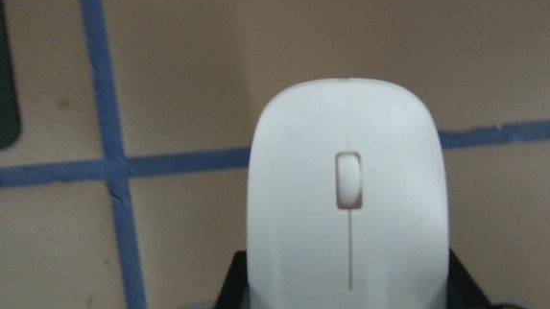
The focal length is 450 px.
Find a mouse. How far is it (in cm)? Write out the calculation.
Pixel: (348, 201)
Opposite edges: (248, 209), (446, 209)
Size in the image = 446 - 248 = 198 px
True size ≈ 5.9 cm
Depth = focal length * true size / size in the image = 450 * 5.9 / 198 = 13.4 cm
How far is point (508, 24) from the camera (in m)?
0.22
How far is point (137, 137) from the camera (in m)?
0.22
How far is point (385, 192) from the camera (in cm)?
13.2
